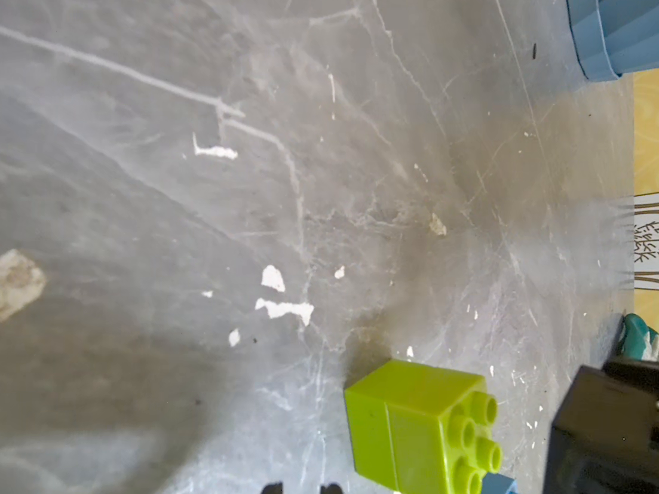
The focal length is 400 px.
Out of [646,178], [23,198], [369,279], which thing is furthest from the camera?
[646,178]

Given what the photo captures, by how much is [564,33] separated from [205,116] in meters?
0.36

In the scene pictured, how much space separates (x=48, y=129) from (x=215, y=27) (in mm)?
54

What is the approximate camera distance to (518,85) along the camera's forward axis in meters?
0.28

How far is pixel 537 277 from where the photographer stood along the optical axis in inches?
11.49

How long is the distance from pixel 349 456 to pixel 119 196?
0.11 metres

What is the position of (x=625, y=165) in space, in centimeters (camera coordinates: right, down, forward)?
(35.5, -8.9, 52.7)

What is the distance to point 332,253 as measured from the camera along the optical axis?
14.3 cm

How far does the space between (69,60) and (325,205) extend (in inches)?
3.23

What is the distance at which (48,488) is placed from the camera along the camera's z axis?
76 millimetres

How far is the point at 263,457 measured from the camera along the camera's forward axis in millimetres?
116

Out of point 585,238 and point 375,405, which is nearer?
point 375,405

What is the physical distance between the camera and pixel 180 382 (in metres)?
0.10

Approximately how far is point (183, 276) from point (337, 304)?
0.06 meters

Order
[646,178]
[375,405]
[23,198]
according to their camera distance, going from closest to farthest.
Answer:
[23,198], [375,405], [646,178]

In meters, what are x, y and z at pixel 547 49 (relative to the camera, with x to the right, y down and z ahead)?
(0.159, -0.135, 0.324)

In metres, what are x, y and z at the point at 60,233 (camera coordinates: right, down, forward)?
(-0.058, -0.003, 0.082)

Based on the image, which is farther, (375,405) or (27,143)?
(375,405)

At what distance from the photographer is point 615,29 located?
0.36 m

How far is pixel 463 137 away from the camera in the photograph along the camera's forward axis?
219mm

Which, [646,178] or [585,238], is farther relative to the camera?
[646,178]

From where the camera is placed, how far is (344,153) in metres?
0.15

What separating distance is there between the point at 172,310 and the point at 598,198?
1.465 ft
